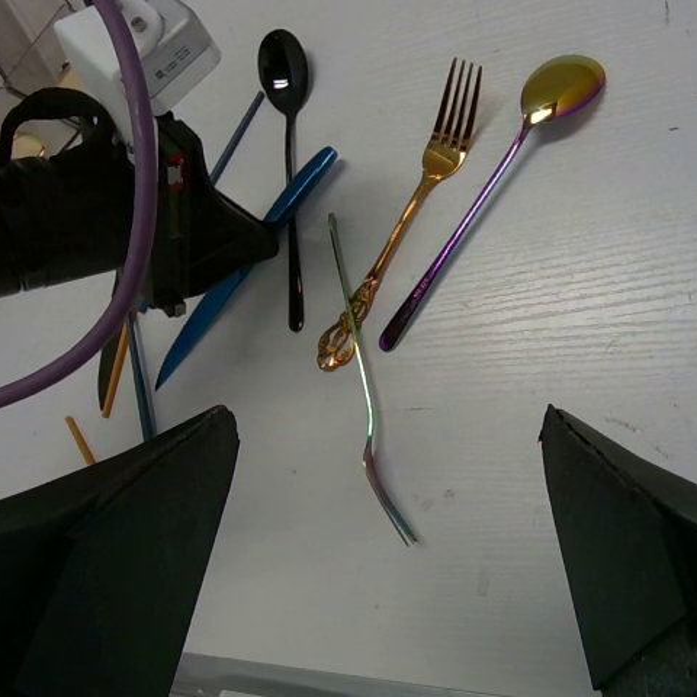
**Question:** How far forward along the approach axis does the gold fork sit relative to the gripper's fingertips?
A: 23.7 centimetres
B: 12.9 centimetres
**Answer:** A

**Question:** How far would the fingers have to move in a straight line to touch the blue knife?
A: 54.1 centimetres
B: 27.0 centimetres
**Answer:** B

**Question:** Relative to my fingertips, how far to the side is the gold fork?
A: left by 2.7 centimetres
B: right by 2.7 centimetres
**Answer:** B

